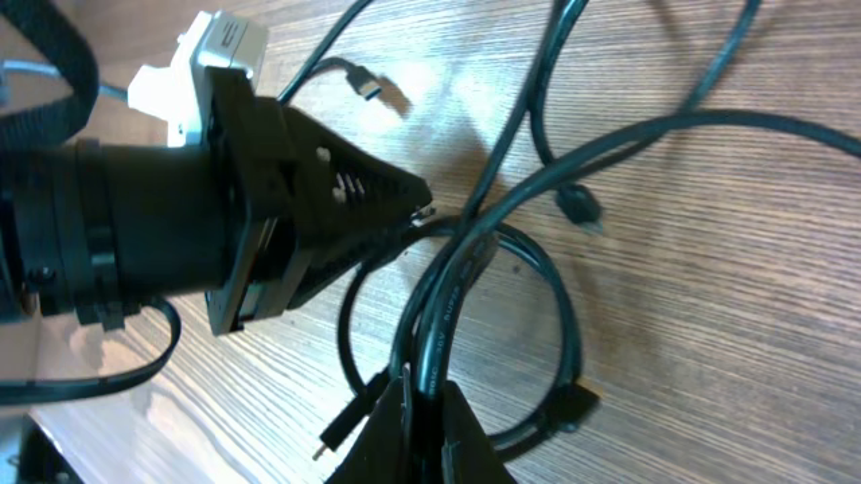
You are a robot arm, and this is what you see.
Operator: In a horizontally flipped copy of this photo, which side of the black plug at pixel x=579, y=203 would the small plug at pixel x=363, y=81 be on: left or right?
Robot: right
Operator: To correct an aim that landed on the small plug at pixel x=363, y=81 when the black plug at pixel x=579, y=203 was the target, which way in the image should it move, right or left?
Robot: right
